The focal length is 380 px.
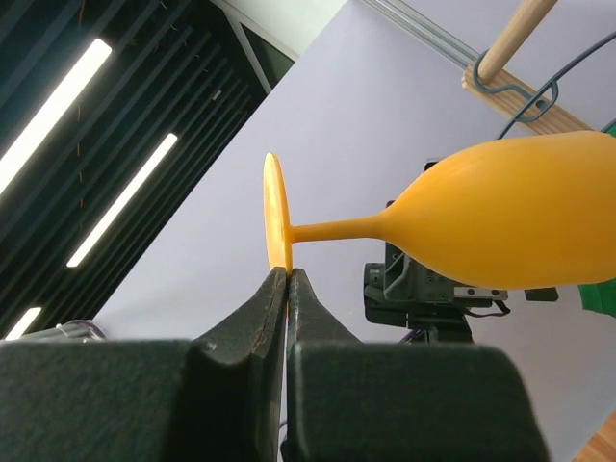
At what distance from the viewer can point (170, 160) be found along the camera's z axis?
9.312 ft

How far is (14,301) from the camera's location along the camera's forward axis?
2.43 m

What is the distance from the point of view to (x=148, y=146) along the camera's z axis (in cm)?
255.9

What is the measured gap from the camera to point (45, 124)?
173.5cm

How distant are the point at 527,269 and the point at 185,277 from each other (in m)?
0.83

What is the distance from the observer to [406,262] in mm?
314

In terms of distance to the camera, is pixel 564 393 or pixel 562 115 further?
pixel 564 393

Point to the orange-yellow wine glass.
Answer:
[520, 226]

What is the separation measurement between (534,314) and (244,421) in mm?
872

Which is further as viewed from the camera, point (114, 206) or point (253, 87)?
point (253, 87)

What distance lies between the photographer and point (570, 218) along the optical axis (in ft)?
0.40

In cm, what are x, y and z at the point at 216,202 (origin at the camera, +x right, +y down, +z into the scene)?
(-20.8, -6.0, 87.3)

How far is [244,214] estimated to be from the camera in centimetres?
86.2

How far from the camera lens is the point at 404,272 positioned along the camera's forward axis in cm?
31.9

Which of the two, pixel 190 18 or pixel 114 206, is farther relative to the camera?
pixel 114 206

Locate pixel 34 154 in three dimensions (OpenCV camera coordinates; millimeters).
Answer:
(-1354, -370, 1850)

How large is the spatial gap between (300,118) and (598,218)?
0.79m

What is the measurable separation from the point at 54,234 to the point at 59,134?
2.440 feet
